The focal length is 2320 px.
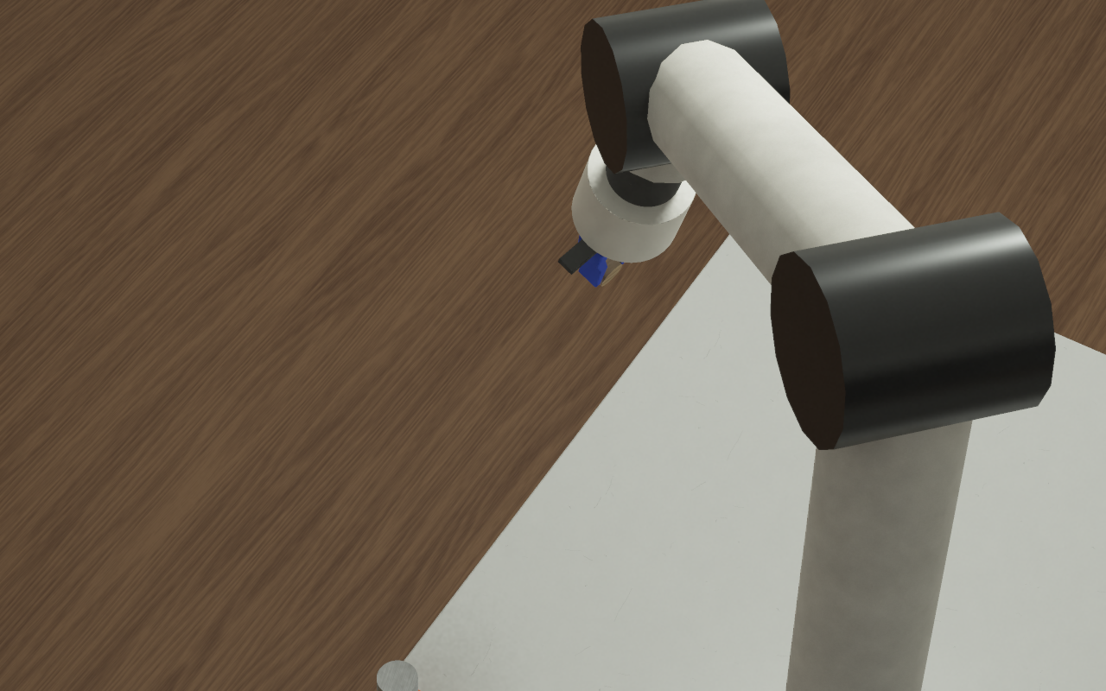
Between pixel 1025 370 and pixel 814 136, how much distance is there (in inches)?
10.06

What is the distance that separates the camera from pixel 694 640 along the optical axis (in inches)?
81.34

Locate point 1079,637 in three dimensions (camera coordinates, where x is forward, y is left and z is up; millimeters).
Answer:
(2084, -473, -262)

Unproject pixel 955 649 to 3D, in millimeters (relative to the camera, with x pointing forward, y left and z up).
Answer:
(2070, -359, -271)

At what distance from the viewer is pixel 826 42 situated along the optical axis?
364.2 centimetres

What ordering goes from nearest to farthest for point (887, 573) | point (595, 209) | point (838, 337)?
point (838, 337) → point (887, 573) → point (595, 209)

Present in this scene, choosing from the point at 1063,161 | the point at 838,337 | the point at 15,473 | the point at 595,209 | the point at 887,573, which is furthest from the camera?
the point at 1063,161

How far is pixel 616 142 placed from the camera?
157.7cm

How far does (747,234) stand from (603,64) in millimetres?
266

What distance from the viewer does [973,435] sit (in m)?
2.23

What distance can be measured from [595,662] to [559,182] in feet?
4.80

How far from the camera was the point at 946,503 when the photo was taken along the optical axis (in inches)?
50.23

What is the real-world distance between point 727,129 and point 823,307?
274mm

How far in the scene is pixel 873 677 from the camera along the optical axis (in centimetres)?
136.4

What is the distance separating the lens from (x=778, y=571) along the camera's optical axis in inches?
83.44

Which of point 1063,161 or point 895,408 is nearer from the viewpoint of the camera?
point 895,408

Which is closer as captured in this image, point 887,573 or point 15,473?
point 887,573

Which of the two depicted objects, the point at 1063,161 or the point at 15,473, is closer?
the point at 15,473

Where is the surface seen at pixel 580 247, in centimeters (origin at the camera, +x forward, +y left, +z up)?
(175.4, -2.1, 7.4)

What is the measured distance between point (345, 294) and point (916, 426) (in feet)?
6.91

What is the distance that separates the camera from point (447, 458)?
3068 mm

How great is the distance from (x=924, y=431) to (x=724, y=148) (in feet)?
0.88

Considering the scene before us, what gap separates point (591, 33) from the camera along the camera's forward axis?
158.6cm
